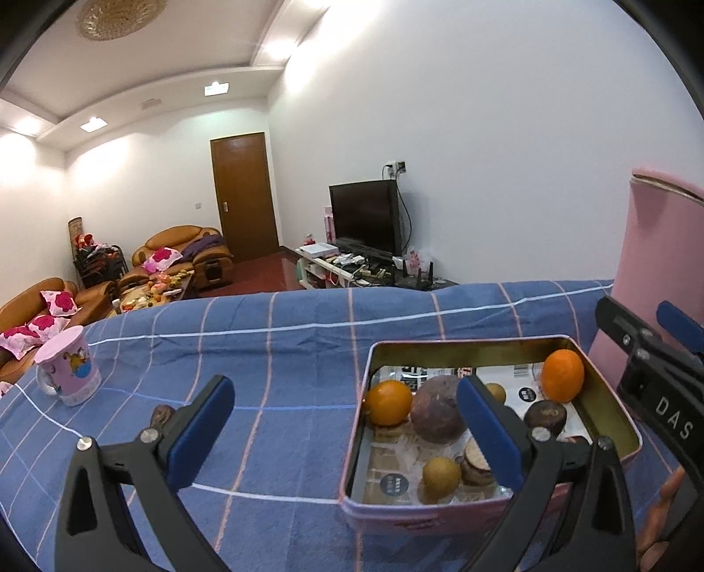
(1) what's the real distance the spot at column 230, row 515 to the spot at column 498, row 349
(in meters)
Solution: 0.257 meters
(2) Let me know the depth of the spot at column 341, row 70. (in meters)
Solution: 1.625 meters
(3) Distance of the spot at column 341, row 70 relative to the spot at column 264, row 173? (in meters)
Solution: 2.626 meters
(4) Need to know if the spot at column 376, row 299 is further from the camera than the spot at column 498, row 349. (yes/no)
Solution: Yes
(5) Can you tell me whether the spot at column 454, row 470 or the spot at column 130, row 262 is closer to the camera?
Solution: The spot at column 454, row 470
